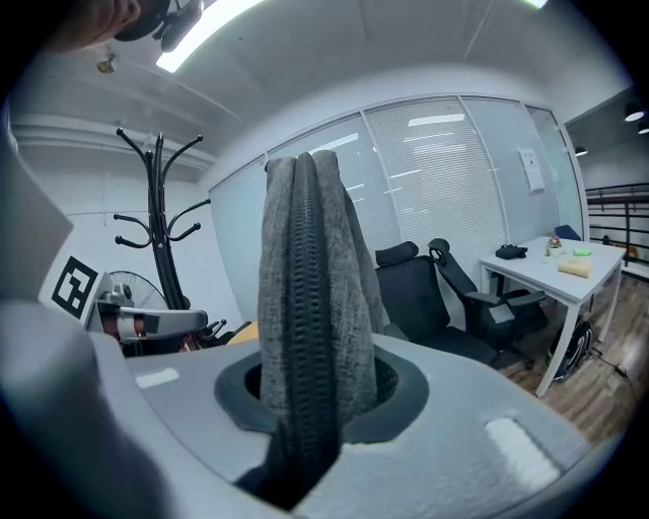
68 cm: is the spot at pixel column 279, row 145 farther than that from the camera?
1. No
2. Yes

2

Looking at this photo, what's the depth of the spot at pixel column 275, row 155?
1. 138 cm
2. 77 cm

1

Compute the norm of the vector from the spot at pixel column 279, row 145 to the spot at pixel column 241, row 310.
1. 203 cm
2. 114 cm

1

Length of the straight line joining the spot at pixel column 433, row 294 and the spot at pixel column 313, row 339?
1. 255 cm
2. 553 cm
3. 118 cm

3

